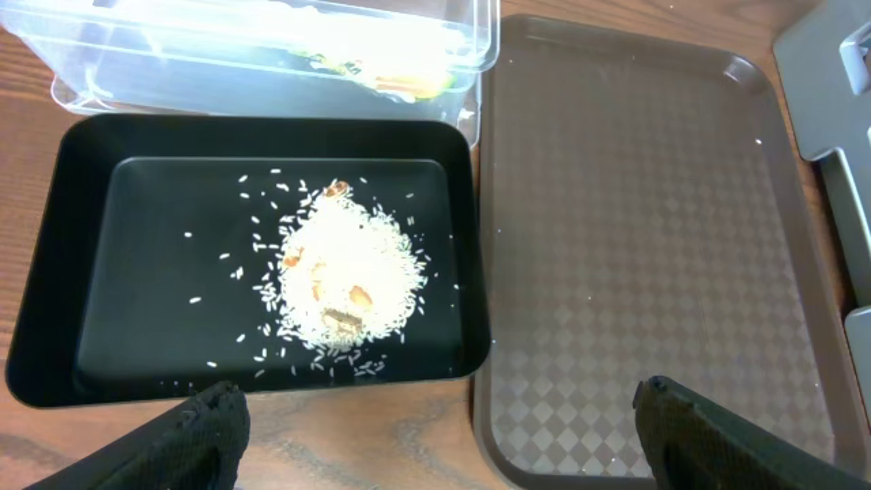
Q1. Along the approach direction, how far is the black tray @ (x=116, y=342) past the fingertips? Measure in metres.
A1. Around 0.155 metres forward.

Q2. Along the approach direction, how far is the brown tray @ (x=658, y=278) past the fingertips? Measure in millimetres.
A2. The brown tray @ (x=658, y=278) is 241 millimetres ahead.

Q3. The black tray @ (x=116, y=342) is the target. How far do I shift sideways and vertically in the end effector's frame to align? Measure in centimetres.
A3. Go 20.8 centimetres left and 10.8 centimetres down.

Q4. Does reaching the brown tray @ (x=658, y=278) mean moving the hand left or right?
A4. Right for the brown tray @ (x=658, y=278).

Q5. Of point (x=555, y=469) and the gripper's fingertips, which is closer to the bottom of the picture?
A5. Point (x=555, y=469) is closer to the bottom edge than the gripper's fingertips.

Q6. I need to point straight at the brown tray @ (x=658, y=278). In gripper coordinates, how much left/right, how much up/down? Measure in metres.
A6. Move 0.179 metres right and 0.110 metres down.

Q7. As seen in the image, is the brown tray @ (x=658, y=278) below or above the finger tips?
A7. In the image, the brown tray @ (x=658, y=278) is above the finger tips.

